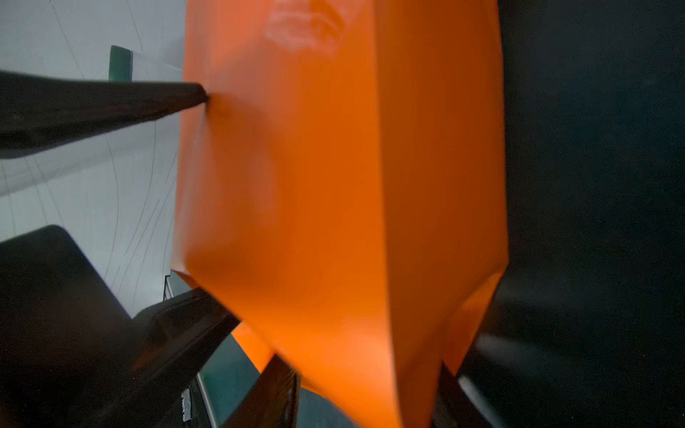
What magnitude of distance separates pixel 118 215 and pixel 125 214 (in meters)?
0.010

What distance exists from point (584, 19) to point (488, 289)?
87mm

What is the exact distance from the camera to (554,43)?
0.258 ft

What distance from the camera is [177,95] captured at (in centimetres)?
8.1

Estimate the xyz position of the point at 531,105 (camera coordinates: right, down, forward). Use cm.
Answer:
(6.1, -3.2, 8.2)

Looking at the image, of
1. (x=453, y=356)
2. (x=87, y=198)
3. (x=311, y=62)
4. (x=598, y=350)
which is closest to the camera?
(x=311, y=62)

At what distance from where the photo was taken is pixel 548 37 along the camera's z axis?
0.080 meters

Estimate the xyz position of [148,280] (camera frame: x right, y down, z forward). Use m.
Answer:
(-0.443, 0.153, 0.519)

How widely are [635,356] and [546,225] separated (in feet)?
0.121

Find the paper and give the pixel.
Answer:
(315, 186)

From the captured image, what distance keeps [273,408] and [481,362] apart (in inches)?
2.88

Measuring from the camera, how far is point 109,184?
1.482 ft

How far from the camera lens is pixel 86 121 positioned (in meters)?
0.068

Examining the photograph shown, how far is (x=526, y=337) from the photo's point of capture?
8.0 centimetres

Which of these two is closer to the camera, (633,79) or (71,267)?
(633,79)

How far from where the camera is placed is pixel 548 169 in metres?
0.078

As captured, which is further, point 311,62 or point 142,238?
point 142,238

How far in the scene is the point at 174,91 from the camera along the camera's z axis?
0.081 meters
